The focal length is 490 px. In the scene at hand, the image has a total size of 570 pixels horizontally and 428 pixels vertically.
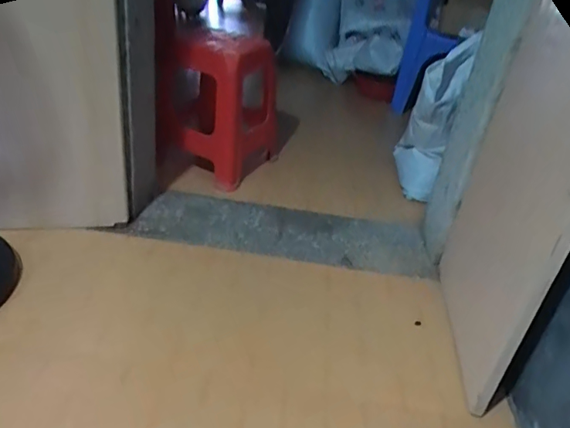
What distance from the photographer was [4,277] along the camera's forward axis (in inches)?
46.14

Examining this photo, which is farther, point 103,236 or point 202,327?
point 103,236

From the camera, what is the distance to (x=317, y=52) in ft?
9.29

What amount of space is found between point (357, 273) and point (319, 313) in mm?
243

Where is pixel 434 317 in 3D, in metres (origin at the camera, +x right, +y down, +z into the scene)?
(0.389, 0.268, 1.262)

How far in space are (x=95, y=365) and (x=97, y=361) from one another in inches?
0.44

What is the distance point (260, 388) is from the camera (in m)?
1.02

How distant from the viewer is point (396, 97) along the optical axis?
8.212ft

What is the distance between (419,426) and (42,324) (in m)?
0.82

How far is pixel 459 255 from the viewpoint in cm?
131.6

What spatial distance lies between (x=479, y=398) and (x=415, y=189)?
897 mm

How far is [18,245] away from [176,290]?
1.711ft

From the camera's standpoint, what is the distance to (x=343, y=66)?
2510 mm

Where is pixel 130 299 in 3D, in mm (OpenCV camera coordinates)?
(-366, 203, 1154)

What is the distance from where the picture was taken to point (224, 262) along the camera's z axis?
1.29 m

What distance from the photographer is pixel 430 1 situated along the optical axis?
7.292 feet

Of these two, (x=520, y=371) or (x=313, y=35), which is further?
(x=313, y=35)

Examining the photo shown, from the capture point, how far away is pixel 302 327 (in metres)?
1.14

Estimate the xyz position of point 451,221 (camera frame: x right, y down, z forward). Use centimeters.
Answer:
(46.9, 2.1, 136.7)

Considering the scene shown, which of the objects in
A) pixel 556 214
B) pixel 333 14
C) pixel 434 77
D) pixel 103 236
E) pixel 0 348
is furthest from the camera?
pixel 333 14

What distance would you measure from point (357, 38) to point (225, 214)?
1.40 meters

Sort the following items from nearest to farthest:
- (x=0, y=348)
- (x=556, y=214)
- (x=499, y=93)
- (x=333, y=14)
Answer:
(x=556, y=214), (x=0, y=348), (x=499, y=93), (x=333, y=14)

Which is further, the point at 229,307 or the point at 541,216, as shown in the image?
the point at 229,307
